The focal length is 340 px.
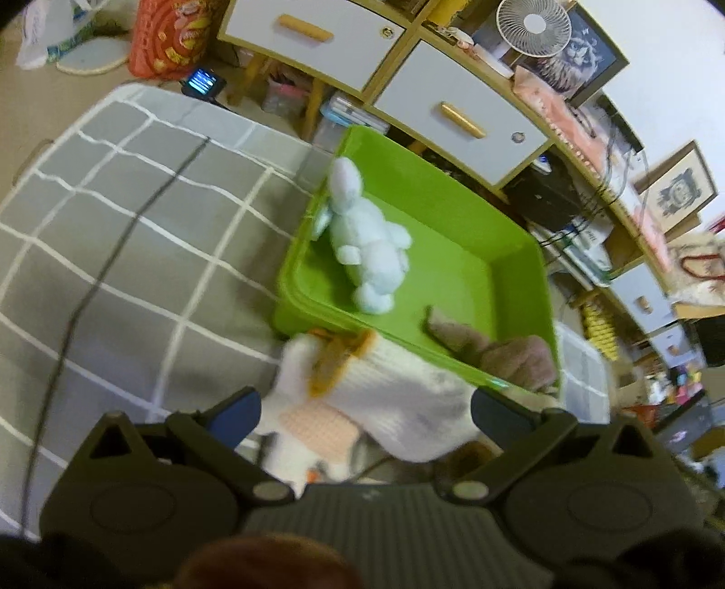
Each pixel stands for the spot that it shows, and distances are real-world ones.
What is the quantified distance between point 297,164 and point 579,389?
46.4cm

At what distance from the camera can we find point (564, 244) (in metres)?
0.856

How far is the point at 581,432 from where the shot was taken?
0.076 metres

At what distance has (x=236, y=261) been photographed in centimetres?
23.3

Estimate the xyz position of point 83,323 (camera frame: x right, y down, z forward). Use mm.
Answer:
(-179, 7, 154)

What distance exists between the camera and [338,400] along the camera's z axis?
6.55 inches

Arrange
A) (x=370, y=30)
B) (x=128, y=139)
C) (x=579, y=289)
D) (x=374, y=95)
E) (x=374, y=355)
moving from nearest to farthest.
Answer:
(x=374, y=355), (x=128, y=139), (x=370, y=30), (x=374, y=95), (x=579, y=289)

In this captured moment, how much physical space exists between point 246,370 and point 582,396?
17.45 inches

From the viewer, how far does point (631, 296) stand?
0.959 m

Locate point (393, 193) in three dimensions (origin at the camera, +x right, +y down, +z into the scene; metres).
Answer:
(0.025, -0.126, 0.345)

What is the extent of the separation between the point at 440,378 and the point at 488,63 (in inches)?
32.97

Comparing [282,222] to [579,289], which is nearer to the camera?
[282,222]

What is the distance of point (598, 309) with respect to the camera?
4.137 feet

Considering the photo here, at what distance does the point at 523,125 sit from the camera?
624 mm

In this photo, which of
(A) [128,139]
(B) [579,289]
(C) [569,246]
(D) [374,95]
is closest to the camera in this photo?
(A) [128,139]

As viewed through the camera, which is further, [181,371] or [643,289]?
[643,289]

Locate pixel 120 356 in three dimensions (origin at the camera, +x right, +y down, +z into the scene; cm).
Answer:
(-15.1, 2.7, 16.3)

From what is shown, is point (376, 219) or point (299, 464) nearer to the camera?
point (299, 464)

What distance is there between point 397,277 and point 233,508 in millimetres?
212

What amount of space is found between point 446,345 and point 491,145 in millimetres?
613

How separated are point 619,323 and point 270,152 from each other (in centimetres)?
181.3

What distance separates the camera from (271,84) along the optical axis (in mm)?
702

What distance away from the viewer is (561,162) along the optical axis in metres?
0.804
